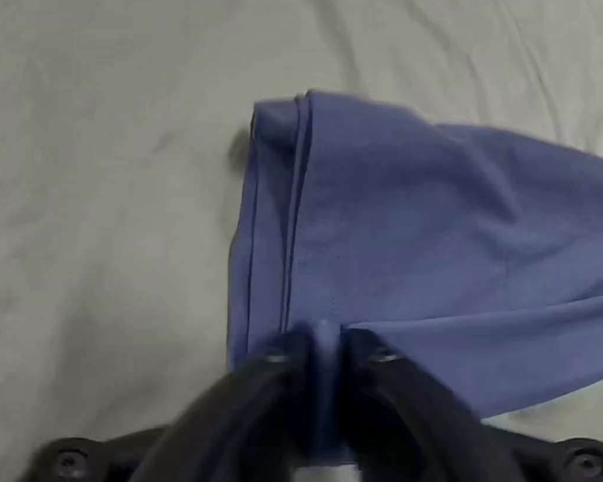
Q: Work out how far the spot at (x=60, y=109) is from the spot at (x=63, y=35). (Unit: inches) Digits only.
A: 2.4
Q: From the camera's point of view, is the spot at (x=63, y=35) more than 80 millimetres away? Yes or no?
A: Yes
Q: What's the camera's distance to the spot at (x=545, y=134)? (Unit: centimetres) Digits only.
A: 18.4
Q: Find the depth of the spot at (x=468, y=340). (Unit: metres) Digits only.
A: 0.156
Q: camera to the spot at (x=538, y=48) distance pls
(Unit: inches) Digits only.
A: 8.3
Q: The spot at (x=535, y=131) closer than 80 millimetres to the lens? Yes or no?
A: No
